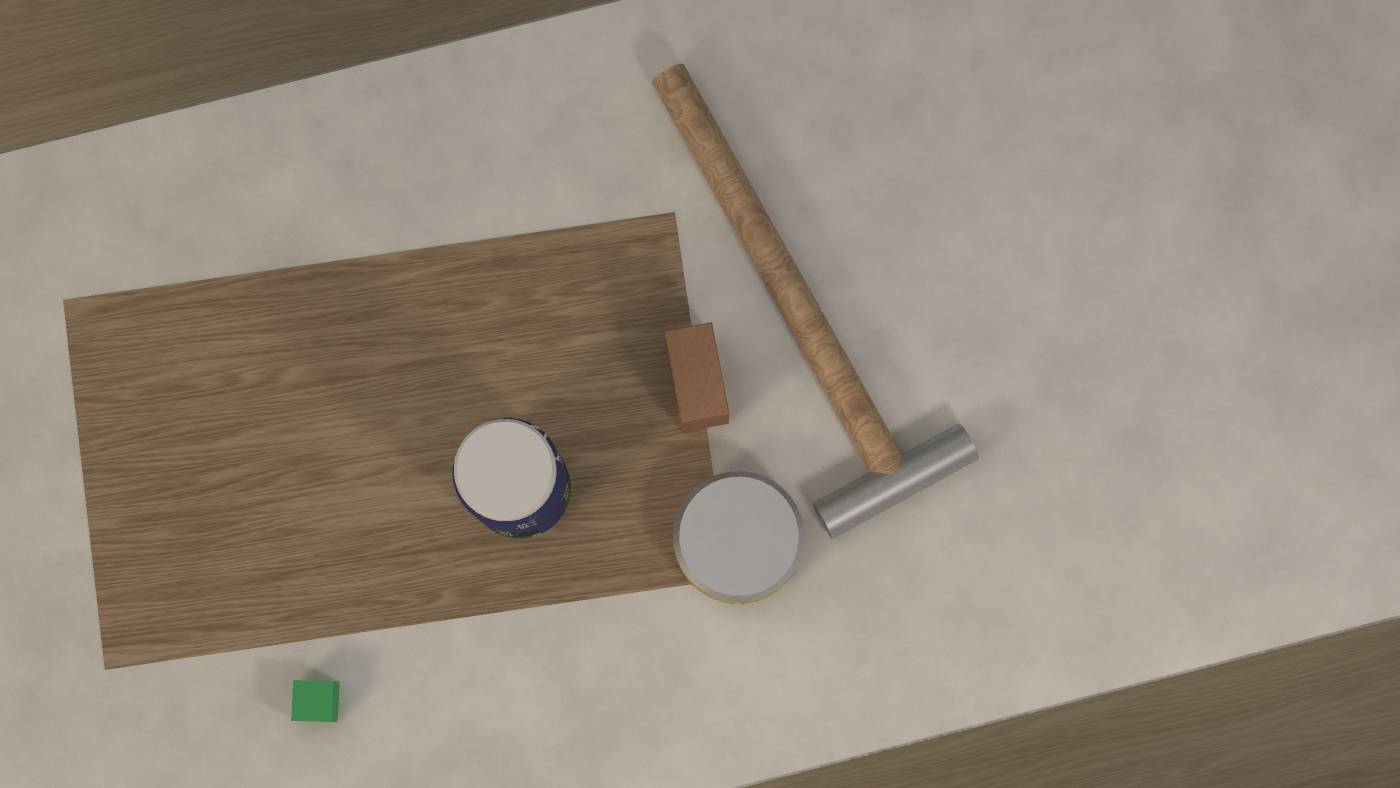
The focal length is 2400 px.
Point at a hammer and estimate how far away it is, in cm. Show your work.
Location: (811, 330)
Endpoints: (670, 68), (905, 498)
Span in pixels = √((905 − 670)² + (498 − 68)²) = 490 px
Real span ≈ 32.5 cm
Distance = focal length × real span ÷ span in pixels = 2400 × 32.5 ÷ 490 = 159.2 cm
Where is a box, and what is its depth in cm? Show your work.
Location: (697, 377)
Endpoints: (687, 327), (706, 427)
Span in pixels = √((706 − 687)² + (427 − 327)²) = 102 px
Real span ≈ 6.6 cm
Distance = focal length × real span ÷ span in pixels = 2400 × 6.6 ÷ 102 = 155.3 cm
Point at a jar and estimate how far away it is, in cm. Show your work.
Location: (512, 478)
Endpoints: (475, 515), (550, 440)
Span in pixels = √((550 − 475)² + (515 − 440)²) = 106 px
Real span ≈ 6.5 cm
Distance = focal length × real span ÷ span in pixels = 2400 × 6.5 ÷ 106 = 147.2 cm
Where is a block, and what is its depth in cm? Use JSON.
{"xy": [315, 701], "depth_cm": 154.3}
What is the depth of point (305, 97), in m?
1.621
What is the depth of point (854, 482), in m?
1.568
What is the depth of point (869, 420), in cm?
156.7
